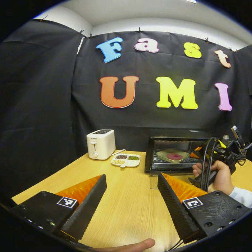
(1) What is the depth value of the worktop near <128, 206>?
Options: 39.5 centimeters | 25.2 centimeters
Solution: 25.2 centimeters
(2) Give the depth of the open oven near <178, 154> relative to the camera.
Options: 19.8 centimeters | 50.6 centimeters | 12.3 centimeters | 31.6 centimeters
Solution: 50.6 centimeters
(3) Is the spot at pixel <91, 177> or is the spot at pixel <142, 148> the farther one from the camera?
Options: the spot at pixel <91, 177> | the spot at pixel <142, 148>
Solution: the spot at pixel <142, 148>
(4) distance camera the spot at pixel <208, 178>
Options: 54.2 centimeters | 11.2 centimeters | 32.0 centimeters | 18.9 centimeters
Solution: 18.9 centimeters
